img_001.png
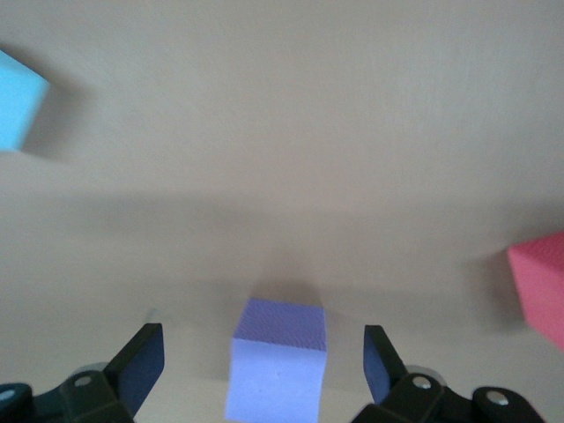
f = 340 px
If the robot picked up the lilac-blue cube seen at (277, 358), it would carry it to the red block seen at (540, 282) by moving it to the right in the frame.
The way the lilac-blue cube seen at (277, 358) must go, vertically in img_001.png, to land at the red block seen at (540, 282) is up.
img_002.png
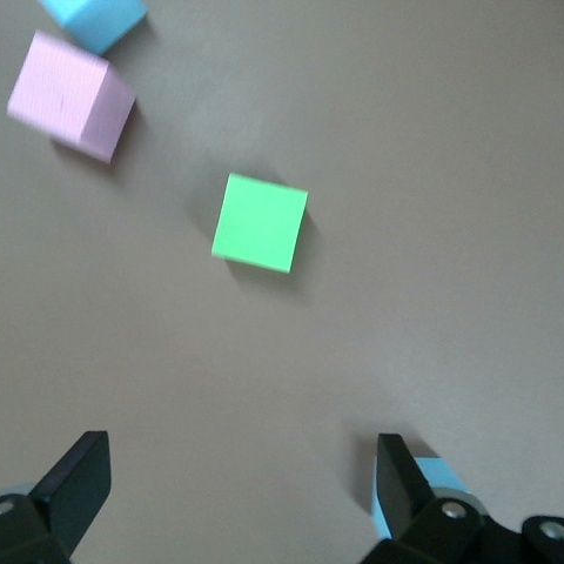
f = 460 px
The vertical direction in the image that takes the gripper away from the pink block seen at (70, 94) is down.
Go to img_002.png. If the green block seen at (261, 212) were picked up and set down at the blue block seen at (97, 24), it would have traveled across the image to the left.
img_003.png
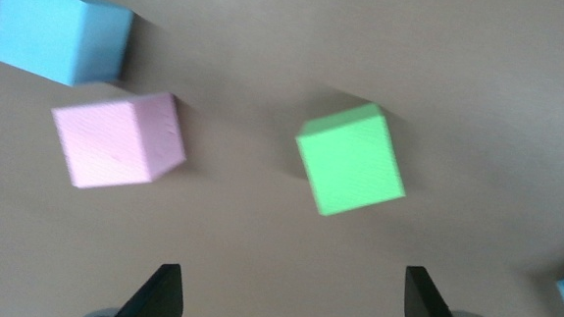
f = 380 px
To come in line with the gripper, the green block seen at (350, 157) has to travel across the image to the left.
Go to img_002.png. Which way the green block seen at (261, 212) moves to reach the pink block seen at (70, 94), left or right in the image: left.
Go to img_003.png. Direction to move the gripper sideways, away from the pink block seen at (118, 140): right.
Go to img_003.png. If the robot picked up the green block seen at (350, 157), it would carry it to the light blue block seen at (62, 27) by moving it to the left in the frame.
